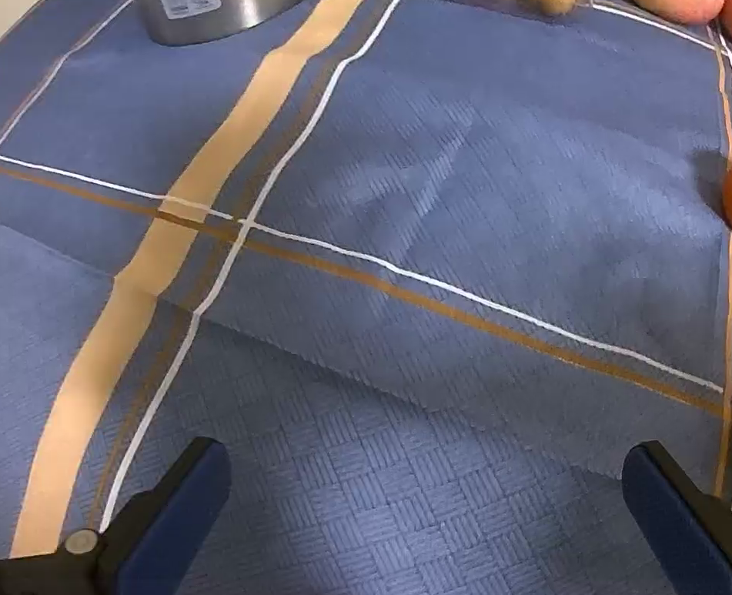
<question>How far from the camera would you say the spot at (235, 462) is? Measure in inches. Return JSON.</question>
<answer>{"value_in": 5.6}</answer>
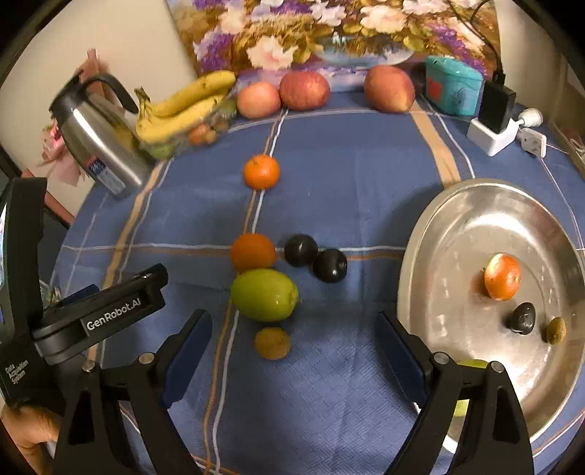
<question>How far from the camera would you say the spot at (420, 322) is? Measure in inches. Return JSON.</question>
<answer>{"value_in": 5.1}</answer>
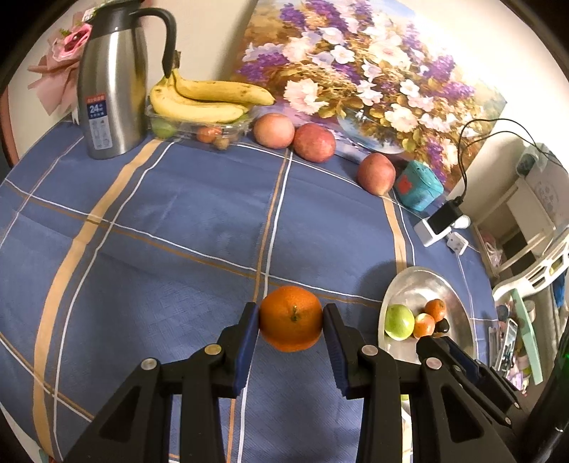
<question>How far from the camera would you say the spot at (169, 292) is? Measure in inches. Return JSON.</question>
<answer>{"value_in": 7.4}</answer>
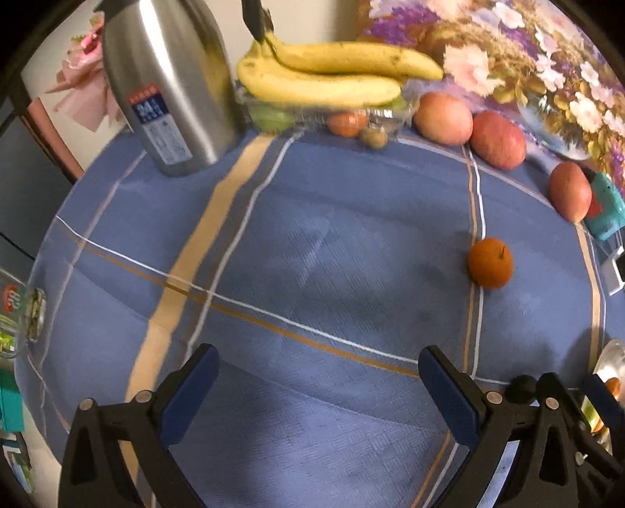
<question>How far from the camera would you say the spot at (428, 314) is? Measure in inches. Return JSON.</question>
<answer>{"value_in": 6.0}</answer>
